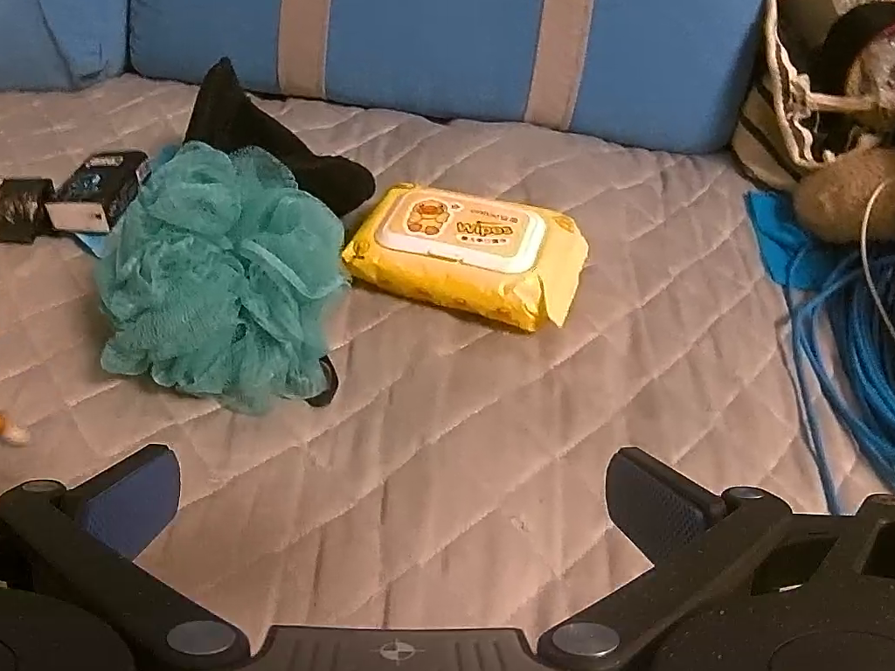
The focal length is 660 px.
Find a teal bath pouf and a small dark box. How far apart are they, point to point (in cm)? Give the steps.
Teal bath pouf: pixel (218, 273), depth: about 28.9 cm
Small dark box: pixel (95, 198), depth: about 39.6 cm
Offset in the image plane: about 12.9 cm
Depth offset = 39.6 - 28.9 = 10.7 cm
Total distance = sqrt(offset in the image plane^2 + depth offset^2) = sqrt(12.9^2 + 10.7^2) = 16.8 cm
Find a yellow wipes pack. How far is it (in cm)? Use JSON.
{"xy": [467, 255], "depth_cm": 37.0}
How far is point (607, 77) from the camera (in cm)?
51.8
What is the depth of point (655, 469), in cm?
11.4
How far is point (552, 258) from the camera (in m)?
0.38
